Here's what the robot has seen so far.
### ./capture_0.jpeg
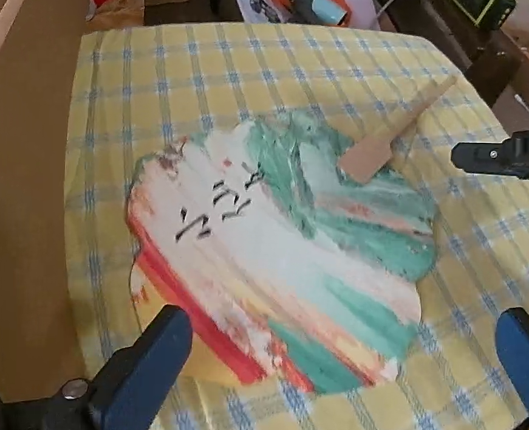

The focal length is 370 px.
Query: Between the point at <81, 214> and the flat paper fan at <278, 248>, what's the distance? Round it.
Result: Around 12 centimeters.
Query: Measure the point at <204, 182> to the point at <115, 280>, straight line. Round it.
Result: Around 8 centimeters.
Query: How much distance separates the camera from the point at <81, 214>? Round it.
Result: Around 21 centimeters.
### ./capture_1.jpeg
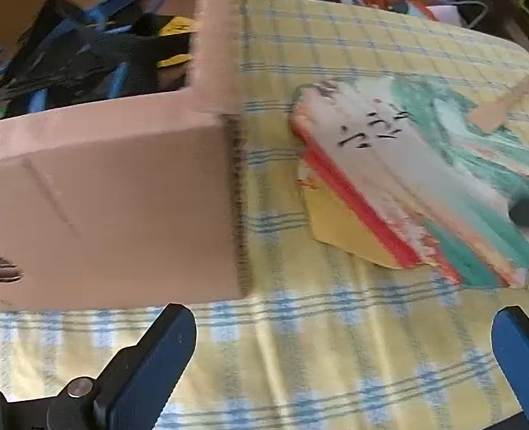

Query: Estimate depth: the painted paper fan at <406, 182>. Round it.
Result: Around 22 centimeters.
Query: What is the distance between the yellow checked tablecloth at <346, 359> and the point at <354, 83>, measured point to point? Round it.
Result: Around 20 centimeters.
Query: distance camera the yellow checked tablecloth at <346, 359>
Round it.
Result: Around 15 centimeters.
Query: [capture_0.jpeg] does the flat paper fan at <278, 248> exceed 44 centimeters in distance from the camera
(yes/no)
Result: No.
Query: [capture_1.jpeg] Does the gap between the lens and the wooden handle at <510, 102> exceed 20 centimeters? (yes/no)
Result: Yes.
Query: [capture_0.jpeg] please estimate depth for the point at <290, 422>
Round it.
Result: Around 17 centimeters.
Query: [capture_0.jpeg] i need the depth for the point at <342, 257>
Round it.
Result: Around 22 centimeters.
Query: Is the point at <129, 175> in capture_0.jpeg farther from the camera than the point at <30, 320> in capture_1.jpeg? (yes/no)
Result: Yes.
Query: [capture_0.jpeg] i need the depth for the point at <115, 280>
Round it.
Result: Around 19 centimeters.
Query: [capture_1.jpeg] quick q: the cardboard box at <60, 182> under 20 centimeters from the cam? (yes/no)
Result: Yes.
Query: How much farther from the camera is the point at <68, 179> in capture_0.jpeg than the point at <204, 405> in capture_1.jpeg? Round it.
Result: 8 centimeters.
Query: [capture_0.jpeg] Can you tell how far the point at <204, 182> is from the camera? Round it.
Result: Around 23 centimeters.
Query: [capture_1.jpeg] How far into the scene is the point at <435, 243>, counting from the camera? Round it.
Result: Around 19 centimeters.
